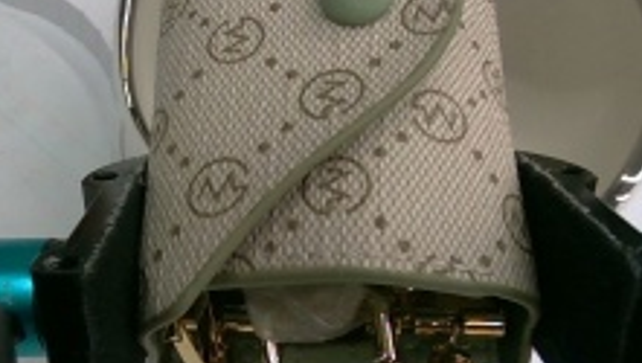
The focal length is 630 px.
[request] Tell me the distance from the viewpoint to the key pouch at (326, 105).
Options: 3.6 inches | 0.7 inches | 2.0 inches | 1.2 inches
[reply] 3.6 inches
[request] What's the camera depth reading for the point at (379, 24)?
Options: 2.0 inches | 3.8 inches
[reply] 3.8 inches
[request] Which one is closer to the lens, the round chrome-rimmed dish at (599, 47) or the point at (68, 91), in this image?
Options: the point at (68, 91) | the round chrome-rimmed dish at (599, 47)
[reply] the round chrome-rimmed dish at (599, 47)
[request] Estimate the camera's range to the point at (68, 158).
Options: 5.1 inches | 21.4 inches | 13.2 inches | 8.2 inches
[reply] 8.2 inches
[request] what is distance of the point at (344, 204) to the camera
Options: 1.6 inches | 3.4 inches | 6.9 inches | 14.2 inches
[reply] 3.4 inches
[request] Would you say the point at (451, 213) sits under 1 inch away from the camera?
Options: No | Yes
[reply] No
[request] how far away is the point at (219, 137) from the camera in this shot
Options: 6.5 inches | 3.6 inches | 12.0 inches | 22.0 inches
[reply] 3.6 inches
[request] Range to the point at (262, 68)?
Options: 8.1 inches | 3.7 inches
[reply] 3.7 inches
